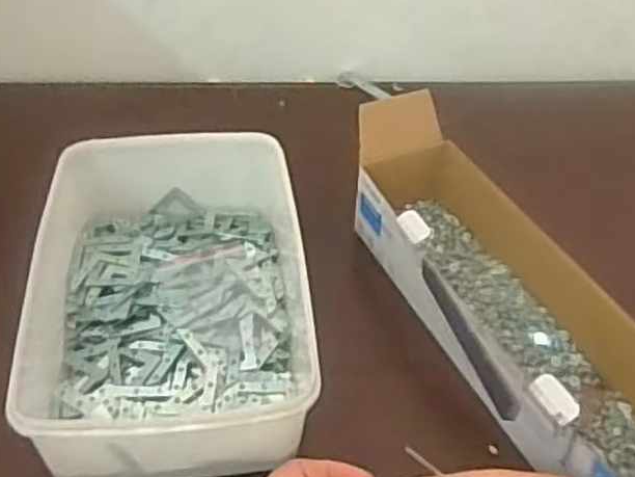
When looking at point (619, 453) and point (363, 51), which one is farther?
point (363, 51)

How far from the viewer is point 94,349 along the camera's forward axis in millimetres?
527

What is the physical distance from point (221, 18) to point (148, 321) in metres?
0.40

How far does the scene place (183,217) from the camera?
0.64 m

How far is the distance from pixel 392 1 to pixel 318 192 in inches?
8.68

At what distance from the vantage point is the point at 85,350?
0.53 metres

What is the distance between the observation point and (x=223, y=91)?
2.677 feet

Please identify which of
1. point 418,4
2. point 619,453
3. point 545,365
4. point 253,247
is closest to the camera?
point 619,453

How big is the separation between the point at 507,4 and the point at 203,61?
0.34 m

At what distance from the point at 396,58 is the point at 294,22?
0.12 metres

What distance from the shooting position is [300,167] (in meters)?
0.82

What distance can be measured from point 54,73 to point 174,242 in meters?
0.40

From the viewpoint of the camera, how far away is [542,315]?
56.3cm

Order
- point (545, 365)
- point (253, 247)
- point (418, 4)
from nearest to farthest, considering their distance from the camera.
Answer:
point (545, 365) → point (253, 247) → point (418, 4)

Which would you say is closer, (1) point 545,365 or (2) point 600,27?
(1) point 545,365

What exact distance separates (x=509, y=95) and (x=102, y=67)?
46.9cm

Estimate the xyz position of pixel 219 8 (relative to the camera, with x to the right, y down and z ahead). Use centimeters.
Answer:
(-10.5, -24.5, 80.5)

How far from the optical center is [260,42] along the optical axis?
83.2 cm

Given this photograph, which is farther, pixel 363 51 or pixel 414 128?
pixel 363 51

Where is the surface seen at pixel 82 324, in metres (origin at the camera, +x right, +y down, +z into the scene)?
(-0.167, 0.061, 0.540)

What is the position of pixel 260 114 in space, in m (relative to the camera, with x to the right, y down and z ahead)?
(-0.061, -0.132, 0.813)

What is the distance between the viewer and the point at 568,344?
54.8 centimetres

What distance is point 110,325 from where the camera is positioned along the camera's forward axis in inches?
21.20
